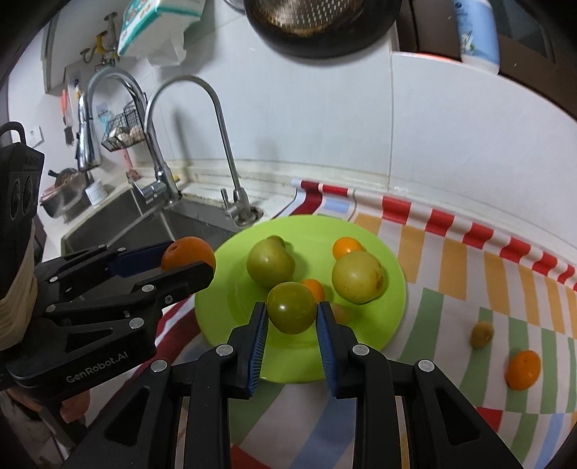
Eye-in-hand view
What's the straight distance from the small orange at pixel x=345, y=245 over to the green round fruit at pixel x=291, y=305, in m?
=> roughly 0.140 m
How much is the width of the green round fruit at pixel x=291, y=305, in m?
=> roughly 0.026 m
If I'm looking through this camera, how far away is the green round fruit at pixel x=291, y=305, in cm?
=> roughly 10.9 cm
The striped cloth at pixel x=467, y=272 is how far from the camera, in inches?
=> roughly 8.5 in
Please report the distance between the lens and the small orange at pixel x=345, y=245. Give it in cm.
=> roughly 23.3 cm
